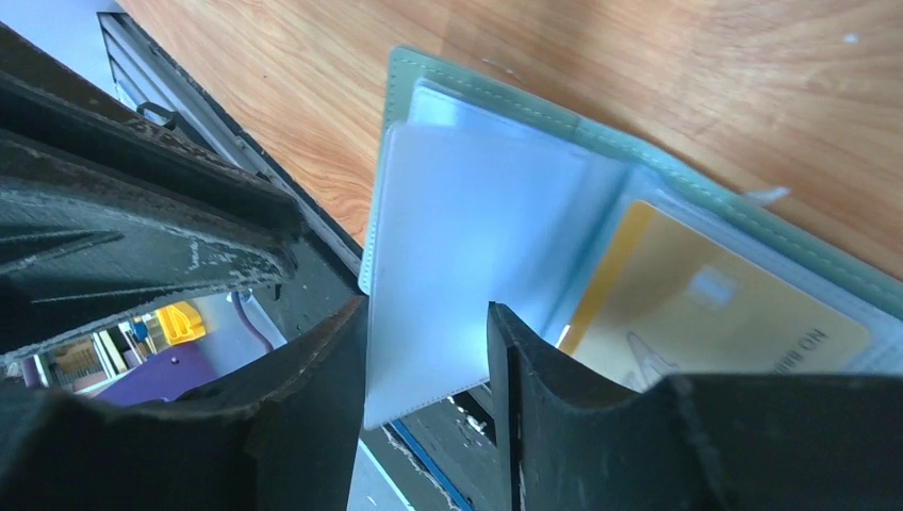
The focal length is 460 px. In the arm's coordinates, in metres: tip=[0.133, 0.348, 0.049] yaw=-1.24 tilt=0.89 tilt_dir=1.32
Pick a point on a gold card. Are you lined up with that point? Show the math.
Gold card: pixel (685, 311)
Spot straight below the gripper: (501, 272)
Offset right in the image ~ 0.068 m
Offset up in the image ~ 0.018 m (as if seen from straight overhead; perspective puts the point's pixel below the landing spot)
Image right, in the arm's axes = (cos(yaw), sin(yaw)) = (cos(-1.24), sin(-1.24)) = (0.325, -0.946)
Image up, in the arm's axes = (-sin(yaw), cos(yaw)) = (0.946, 0.325)
Move = offset right * image right + offset up * image up = 0.068 * (0.325, -0.946) + 0.018 * (0.946, 0.325) = (0.039, -0.058) m
New position = tip + move = (0.133, 0.348) + (0.039, -0.058) = (0.172, 0.290) m
Distance to move = sqrt(0.039**2 + (-0.058)**2) = 0.070 m
Lined up (within 0.02 m)? 0.070 >= 0.02, so no
